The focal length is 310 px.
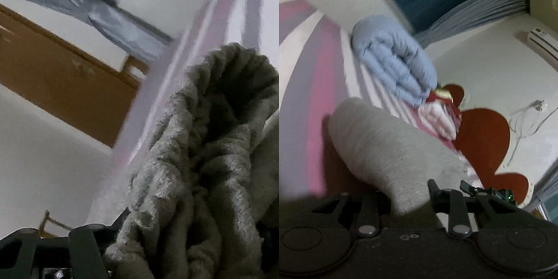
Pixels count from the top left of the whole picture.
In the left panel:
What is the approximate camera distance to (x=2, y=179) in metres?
2.34

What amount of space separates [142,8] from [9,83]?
4.861 ft

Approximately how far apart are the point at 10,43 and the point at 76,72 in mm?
618

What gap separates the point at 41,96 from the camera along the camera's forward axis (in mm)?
2552

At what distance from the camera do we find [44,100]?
8.426 feet

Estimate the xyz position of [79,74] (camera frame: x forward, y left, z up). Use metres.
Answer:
(2.218, 0.455, 0.477)

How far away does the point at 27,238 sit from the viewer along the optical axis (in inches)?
3.38

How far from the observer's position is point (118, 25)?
173.0cm

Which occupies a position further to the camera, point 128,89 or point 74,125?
point 74,125

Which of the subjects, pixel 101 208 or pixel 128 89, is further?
pixel 128 89

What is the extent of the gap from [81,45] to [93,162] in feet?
3.55

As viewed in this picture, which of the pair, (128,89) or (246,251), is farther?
(128,89)

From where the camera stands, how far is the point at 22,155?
2.50m

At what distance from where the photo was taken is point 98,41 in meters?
1.96

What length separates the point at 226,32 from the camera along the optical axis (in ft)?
1.76

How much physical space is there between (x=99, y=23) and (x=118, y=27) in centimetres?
12.0

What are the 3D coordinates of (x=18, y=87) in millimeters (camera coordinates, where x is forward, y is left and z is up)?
(2562, 1089, 453)
